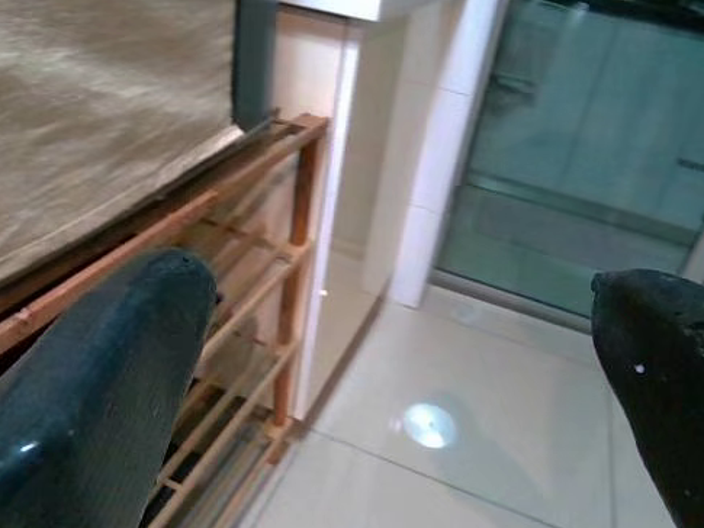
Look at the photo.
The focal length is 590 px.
The scene depth at point (441, 244) is 138.5 cm.
The Euclidean distance from point (232, 2) to point (140, 208) measures 18.2 cm.
The scene depth at point (232, 2) is 46.1 cm.
Measured from the camera, the closer of point (277, 379) and point (9, 271) is point (9, 271).
In this image, the depth of point (157, 89) is roughly 40.7 cm.
The direct distance between point (157, 89) and point (277, 379) works out to 59.3 cm.
